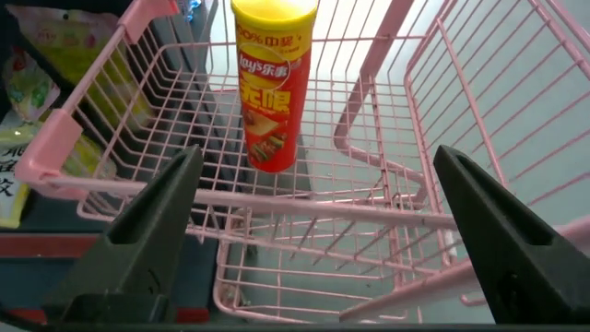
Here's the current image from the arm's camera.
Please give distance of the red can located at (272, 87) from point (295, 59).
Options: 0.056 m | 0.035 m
0.035 m
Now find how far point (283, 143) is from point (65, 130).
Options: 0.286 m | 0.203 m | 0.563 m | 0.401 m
0.203 m
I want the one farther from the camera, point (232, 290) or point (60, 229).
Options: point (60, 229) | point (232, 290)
point (232, 290)
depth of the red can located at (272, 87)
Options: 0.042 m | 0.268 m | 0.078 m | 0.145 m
0.268 m
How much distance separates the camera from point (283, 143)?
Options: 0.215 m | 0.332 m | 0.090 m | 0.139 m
0.332 m
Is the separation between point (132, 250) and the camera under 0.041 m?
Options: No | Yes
No
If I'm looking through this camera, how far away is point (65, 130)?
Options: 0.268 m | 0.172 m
0.268 m
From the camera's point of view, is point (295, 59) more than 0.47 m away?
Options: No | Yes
No
